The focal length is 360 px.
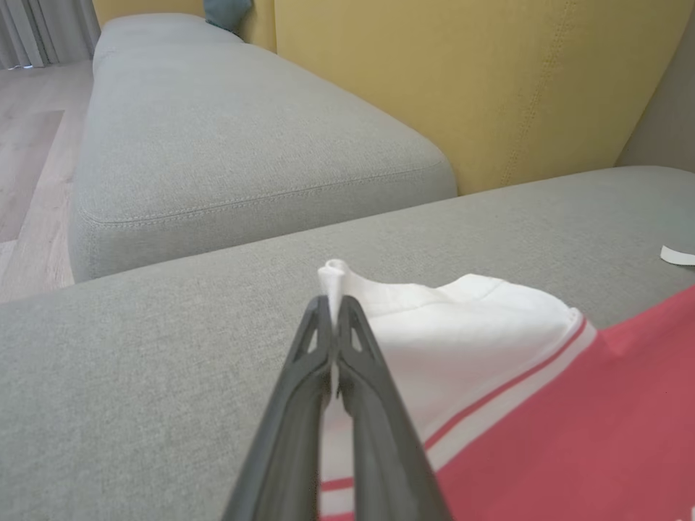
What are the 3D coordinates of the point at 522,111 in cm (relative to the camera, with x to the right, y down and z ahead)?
(24.8, -21.2, 51.8)

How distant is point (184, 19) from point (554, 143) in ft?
6.110

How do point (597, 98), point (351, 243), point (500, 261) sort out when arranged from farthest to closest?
1. point (597, 98)
2. point (351, 243)
3. point (500, 261)

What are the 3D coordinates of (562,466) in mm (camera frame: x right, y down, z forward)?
(96, 92, 154)

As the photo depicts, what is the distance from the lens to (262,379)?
183 millimetres

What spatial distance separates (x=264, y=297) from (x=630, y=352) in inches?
8.92

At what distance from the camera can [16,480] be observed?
137 millimetres

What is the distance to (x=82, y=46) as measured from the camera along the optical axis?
100.95 inches

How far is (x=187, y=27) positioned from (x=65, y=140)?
687mm

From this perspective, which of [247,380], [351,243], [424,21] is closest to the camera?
[247,380]

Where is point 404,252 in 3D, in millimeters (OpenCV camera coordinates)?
(45, -6, 286)

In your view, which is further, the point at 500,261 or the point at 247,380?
the point at 500,261

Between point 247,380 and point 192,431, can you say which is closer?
point 192,431

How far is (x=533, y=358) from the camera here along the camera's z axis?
155 mm

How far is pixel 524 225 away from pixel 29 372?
0.384 m

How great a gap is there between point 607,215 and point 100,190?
55.3cm

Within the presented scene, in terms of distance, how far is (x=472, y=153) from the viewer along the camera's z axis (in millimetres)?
599

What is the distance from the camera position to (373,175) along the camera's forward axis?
1.646 feet

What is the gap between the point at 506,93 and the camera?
0.521 meters

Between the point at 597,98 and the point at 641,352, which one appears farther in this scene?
the point at 597,98

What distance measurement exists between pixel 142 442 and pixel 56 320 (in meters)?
0.129

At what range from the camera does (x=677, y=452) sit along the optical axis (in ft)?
0.531

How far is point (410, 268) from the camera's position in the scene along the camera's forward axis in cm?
26.6
